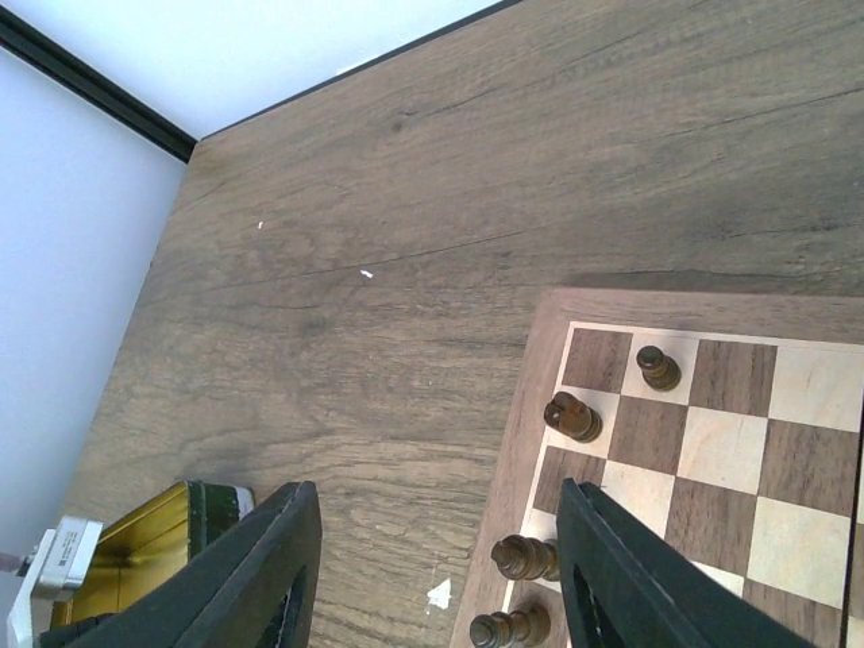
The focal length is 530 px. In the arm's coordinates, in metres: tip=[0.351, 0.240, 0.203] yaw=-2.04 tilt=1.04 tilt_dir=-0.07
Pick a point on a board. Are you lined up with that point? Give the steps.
Board: at (736, 465)
Where the gripper would land if lowered vertically: (673, 564)
Offset right in the picture ≈ 0.036 m
Offset up in the picture ≈ 0.034 m
Picture right, in the arm's axes = (cos(yaw), sin(yaw)) = (cos(-2.04), sin(-2.04)) = (-0.452, -0.892)
Picture up, in the arm's axes = (-sin(yaw), cos(yaw)) = (0.892, -0.452)
Move = offset right × picture right + offset up × picture up = 0.036 × (-0.452, -0.892) + 0.034 × (0.892, -0.452) = (0.014, -0.047) m
New position = tip + move = (0.351, 0.240) + (0.014, -0.047) = (0.365, 0.193) m
Length of the move = √(0.014² + (-0.047)²) = 0.049 m
Lined up (within 0.02 m)? 0.049 ≥ 0.02, so no
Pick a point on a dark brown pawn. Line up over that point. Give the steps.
Dark brown pawn: at (569, 415)
Where the gripper would land if lowered vertically: (673, 564)
Offset right in the picture ≈ -0.019 m
Offset up in the picture ≈ 0.057 m
Picture right, in the arm's axes = (cos(yaw), sin(yaw)) = (cos(-2.04), sin(-2.04)) = (-0.452, -0.892)
Picture up, in the arm's axes = (-sin(yaw), cos(yaw)) = (0.892, -0.452)
Move = offset right × picture right + offset up × picture up = -0.019 × (-0.452, -0.892) + 0.057 × (0.892, -0.452) = (0.059, -0.009) m
New position = tip + move = (0.351, 0.240) + (0.059, -0.009) = (0.410, 0.231) m
Length of the move = √(0.059² + (-0.009)²) = 0.060 m
Already lined up (within 0.02 m)? 0.060 ≥ 0.02, so no
